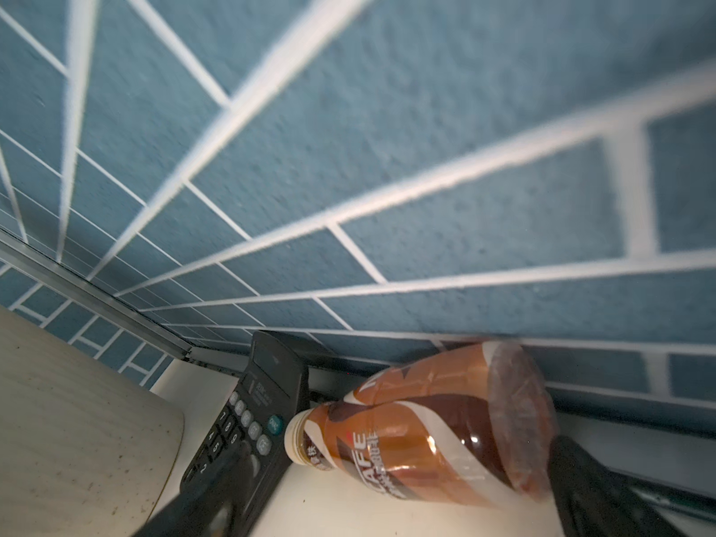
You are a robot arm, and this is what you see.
- Is my end effector aligned on the brown bottle inside 3.7 cm?
- Yes.
- For alignment with the calculator, is a left correction of the hand required?
- Yes.
- From where this photo was taken, how far away is the brown bottle? A rough figure will do.
- Estimated at 11 cm.
